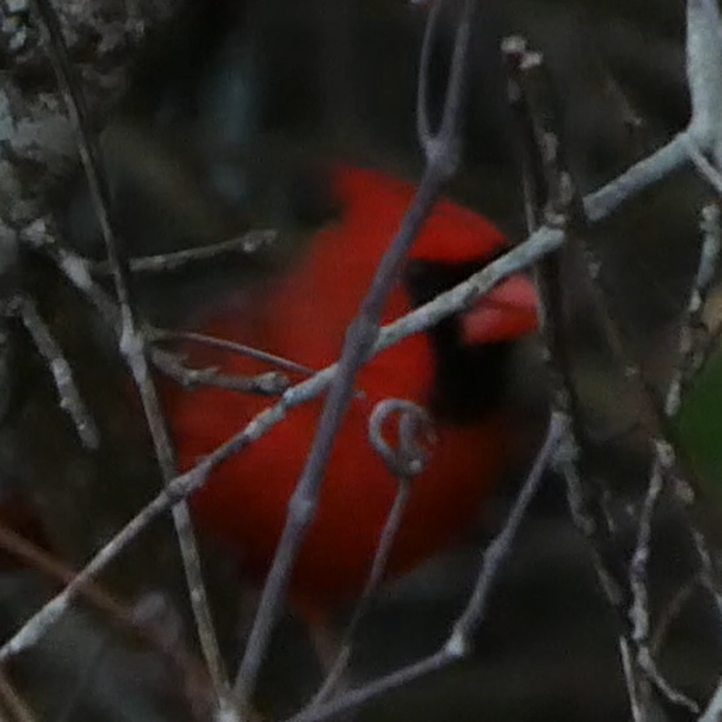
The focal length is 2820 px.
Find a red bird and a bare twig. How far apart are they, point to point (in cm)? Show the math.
Red bird: at (394, 373), depth ≈ 60.2 cm
Bare twig: at (59, 375), depth ≈ 46.4 cm
Gap across the image ≈ 6.3 cm
Depth gap = 60.2 - 46.4 = 13.8 cm
Total distance = √(gap across the image² + depth gap²) = √(6.3² + 13.8²) = 15.2 cm
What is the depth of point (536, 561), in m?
0.720
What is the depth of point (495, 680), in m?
0.724
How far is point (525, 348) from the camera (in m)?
0.641
